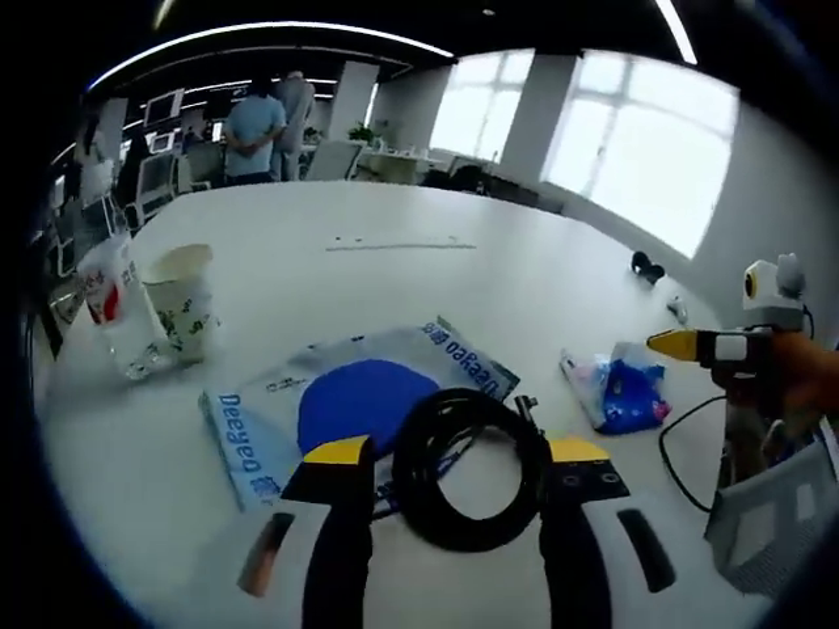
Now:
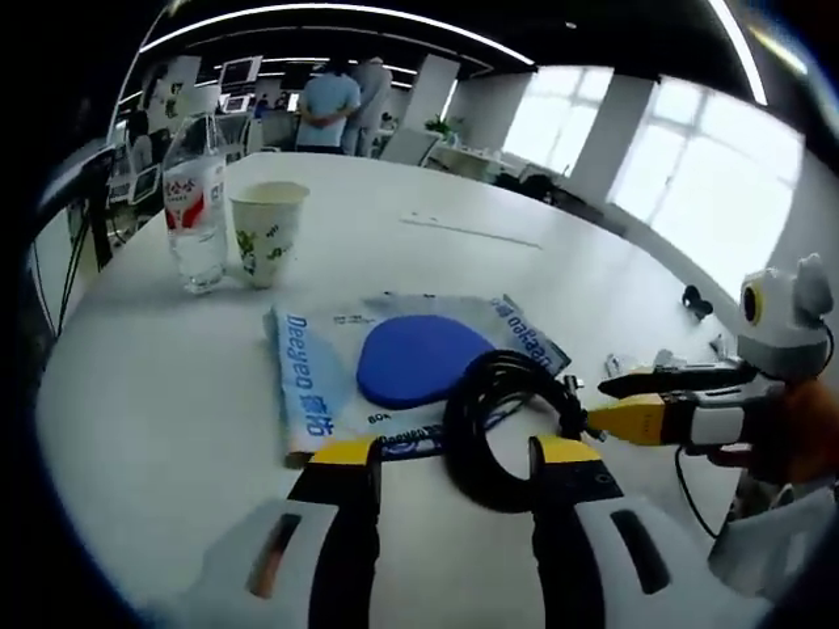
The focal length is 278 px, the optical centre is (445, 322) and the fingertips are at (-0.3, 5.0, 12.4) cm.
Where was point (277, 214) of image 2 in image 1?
[187, 286]
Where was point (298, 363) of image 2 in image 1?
[240, 446]
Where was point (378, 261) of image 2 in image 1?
[304, 305]
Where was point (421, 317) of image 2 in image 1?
[352, 365]
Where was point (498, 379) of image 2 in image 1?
[446, 417]
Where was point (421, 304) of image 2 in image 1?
[351, 350]
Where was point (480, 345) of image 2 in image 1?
[419, 383]
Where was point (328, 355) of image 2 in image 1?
[267, 429]
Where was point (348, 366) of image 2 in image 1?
[288, 436]
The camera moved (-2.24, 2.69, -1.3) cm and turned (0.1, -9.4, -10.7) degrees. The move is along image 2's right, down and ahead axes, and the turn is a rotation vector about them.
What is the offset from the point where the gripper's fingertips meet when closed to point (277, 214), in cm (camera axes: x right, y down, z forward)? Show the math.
Same point in image 1: (187, 286)
Lens distortion: large, but it has little effect on this depth
With the camera's turn undone = (187, 286) rotated by (-0.1, 9.4, 10.7) degrees = (270, 253)
Disparity in y = 253 - 214 = 39 px
Pixels from centre = 253 - 322 = -69 px
Depth = (focal length * move down - pixels from centre * move ahead) / disparity = (278 * 2.69 - (-69) * (-1.3)) / 39 = (747.82 - 89.7) / 39 = 658.12 / 39 = 16.9 cm
Right of the camera: about -12.6 cm
Down from the camera: about -8.1 cm
From the fingertips = (right, down, depth) - fingertips = (-12.6, -8.1, 16.9) - (-0.3, 5.0, 12.4) = (-12.3, -13.1, 4.5) cm
Is that point where the fingertips would close? no
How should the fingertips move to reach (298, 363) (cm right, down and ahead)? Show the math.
Same point in image 1: (240, 446)
Lens distortion: too large to triangulate
Estimated depth: about 15.0 cm
Right of the camera: about -8.9 cm
Down from the camera: about 2.5 cm
From the fingertips = (right, down, depth) - fingertips = (-8.9, 2.5, 15.0) - (-0.3, 5.0, 12.4) = (-8.6, -2.5, 2.6) cm
Is that point where the fingertips would close? no
